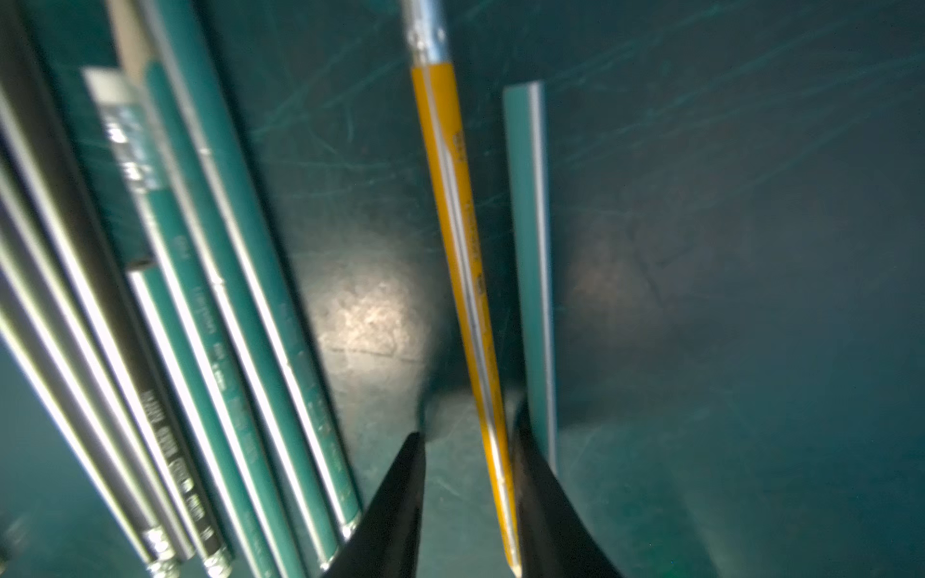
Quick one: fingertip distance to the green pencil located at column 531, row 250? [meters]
0.063

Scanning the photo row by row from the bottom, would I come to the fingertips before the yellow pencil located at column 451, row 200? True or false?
True

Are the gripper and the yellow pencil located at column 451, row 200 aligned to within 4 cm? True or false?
False

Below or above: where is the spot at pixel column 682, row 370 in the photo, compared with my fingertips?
Above

